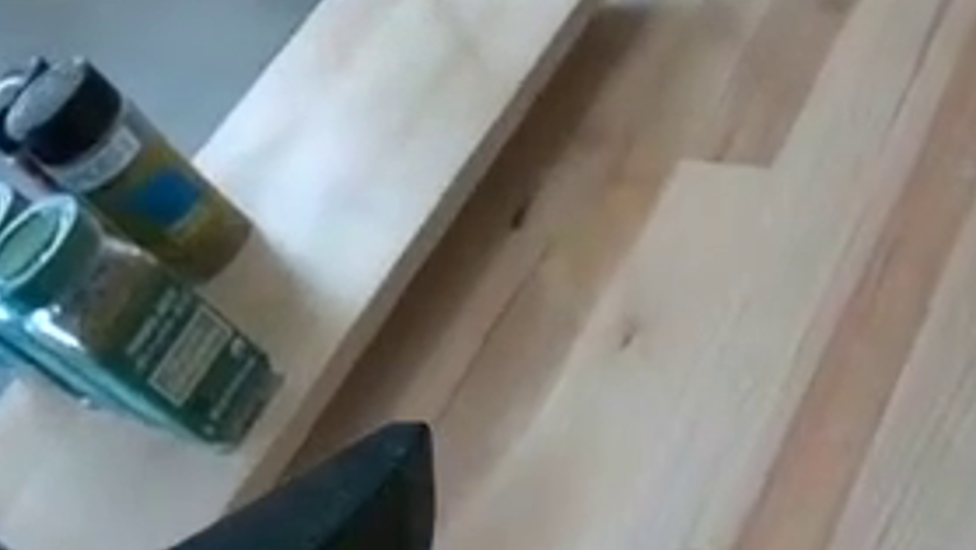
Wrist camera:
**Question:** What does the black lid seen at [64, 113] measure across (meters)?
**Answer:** The real-world width of the black lid seen at [64, 113] is close to 0.041 meters.

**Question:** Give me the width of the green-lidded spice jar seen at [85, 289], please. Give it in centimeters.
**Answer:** In reality, the green-lidded spice jar seen at [85, 289] is 4.4 centimeters wide.

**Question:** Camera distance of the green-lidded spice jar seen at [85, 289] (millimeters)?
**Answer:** The z-distance from the camera to the green-lidded spice jar seen at [85, 289] is 384 millimeters.

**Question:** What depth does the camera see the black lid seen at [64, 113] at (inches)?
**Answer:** Along the camera's viewing axis, the black lid seen at [64, 113] is 17.9 inches out.

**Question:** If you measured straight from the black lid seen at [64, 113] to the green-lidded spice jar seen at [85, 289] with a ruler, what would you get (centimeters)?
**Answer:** From the black lid seen at [64, 113] to the green-lidded spice jar seen at [85, 289] it is 10.7 centimeters.

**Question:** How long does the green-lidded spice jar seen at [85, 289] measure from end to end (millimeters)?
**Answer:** The true length of the green-lidded spice jar seen at [85, 289], not its pixel size, is 113 millimeters.

